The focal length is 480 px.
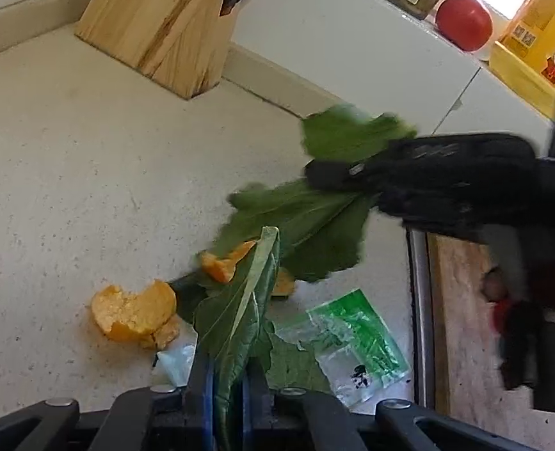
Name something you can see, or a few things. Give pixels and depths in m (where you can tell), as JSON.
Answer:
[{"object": "green vegetable leaf", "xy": [238, 300], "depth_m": 0.131}, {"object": "wooden knife block", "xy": [181, 9], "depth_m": 0.412}, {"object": "wooden board", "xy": [466, 316], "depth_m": 0.373}, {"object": "tomato", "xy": [465, 22], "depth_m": 0.493}, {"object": "green-and-clear plastic wrapper", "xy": [354, 352]}]

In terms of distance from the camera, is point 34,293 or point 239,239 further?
point 239,239

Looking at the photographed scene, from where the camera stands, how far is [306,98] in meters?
0.540

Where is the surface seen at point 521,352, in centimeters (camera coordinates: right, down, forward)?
(13.8, 6.8, 23.5)

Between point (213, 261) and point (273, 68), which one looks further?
point (273, 68)

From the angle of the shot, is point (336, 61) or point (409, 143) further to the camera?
point (336, 61)

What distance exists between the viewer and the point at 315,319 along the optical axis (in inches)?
12.20

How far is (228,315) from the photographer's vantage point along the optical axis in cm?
12.9

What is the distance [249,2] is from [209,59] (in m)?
0.103

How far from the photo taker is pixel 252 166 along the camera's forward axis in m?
0.423

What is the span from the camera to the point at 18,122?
1.041 feet

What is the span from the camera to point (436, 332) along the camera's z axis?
353mm

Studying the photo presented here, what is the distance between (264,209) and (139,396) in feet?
0.699

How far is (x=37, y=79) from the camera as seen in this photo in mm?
368

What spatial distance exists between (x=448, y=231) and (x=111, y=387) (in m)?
0.222

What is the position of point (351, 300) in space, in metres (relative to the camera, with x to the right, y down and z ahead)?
(0.053, 0.053, 0.335)

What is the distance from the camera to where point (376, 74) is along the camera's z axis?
0.525 m

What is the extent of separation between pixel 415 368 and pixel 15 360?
267 mm
